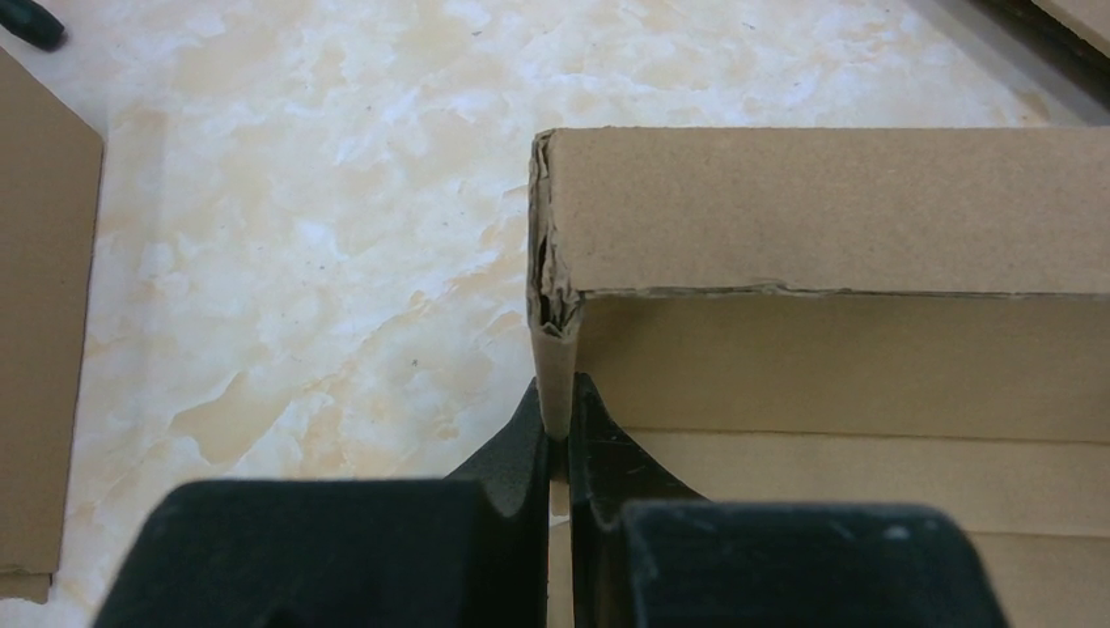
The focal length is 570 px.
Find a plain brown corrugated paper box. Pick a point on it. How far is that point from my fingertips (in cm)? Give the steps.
Where the fingertips would meet: pixel (564, 387), depth ≈ 14.9 cm
Plain brown corrugated paper box: pixel (51, 147), depth ≈ 21.8 cm
Ahead = object depth - fingertip depth = 21.8 - 14.9 = 6.9 cm
Right of the fingertips ≈ -20.0 cm
Down from the fingertips ≈ -8.4 cm
Straight-line distance = √(ahead² + right² + down²) = √(6.9² + (-20.0)² + (-8.4)²) = 22.8 cm
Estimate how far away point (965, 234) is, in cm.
8.2
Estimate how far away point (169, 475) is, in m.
0.20
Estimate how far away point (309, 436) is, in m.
0.20
